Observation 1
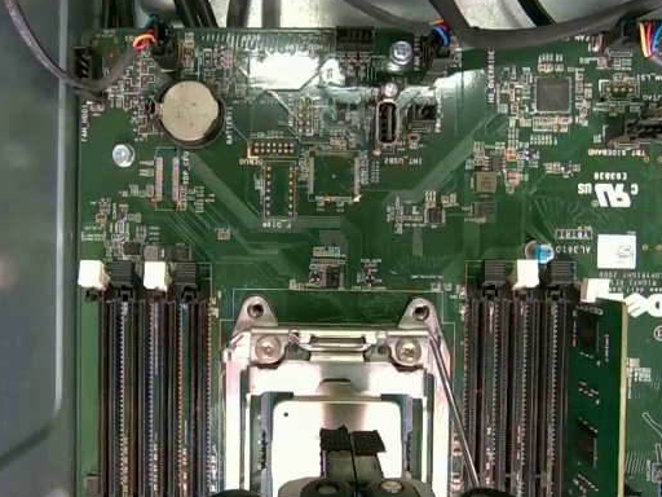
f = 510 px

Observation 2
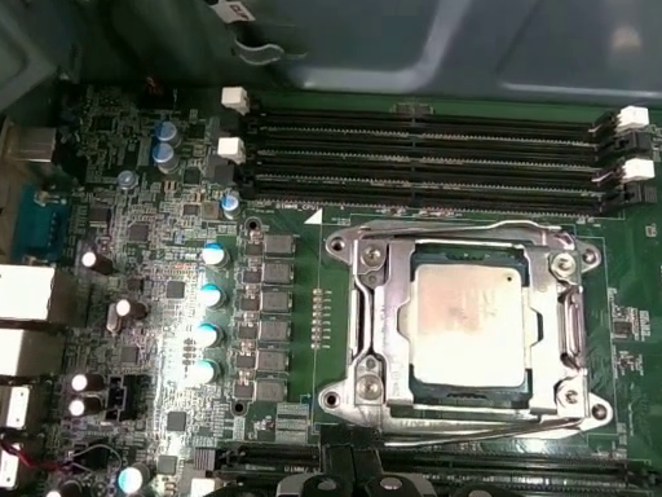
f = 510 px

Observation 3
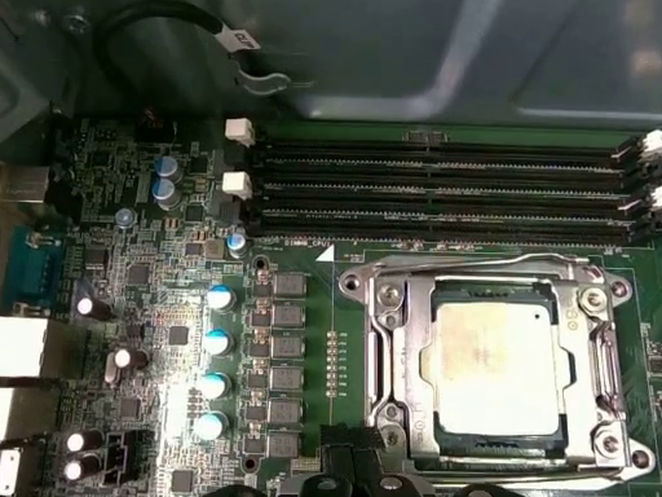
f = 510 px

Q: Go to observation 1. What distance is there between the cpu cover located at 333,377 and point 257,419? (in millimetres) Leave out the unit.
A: 30
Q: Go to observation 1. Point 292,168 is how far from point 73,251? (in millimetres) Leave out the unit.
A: 81
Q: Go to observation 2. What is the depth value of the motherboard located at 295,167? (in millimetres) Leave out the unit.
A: 196
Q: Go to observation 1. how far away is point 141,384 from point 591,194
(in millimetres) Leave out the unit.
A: 166
